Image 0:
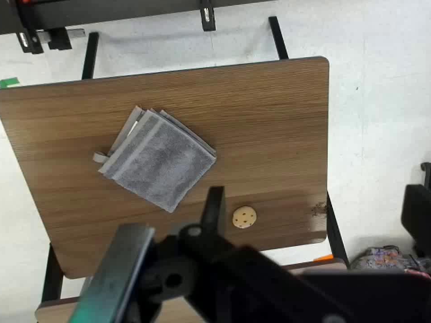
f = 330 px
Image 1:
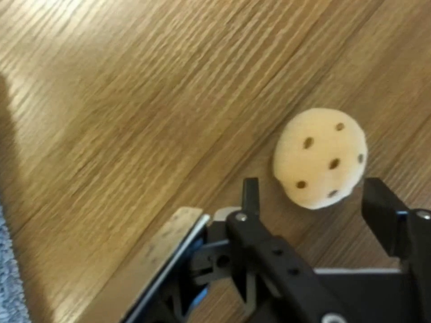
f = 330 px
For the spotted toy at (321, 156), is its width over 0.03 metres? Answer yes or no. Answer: yes
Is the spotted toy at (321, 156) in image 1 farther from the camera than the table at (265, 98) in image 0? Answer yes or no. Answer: no
